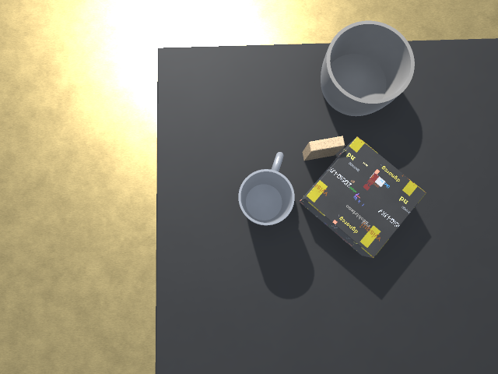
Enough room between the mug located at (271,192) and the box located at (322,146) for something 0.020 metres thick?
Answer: yes
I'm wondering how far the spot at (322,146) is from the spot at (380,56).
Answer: 0.189 metres
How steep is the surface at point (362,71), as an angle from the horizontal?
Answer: 0°
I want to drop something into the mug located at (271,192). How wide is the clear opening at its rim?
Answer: 0.065 metres
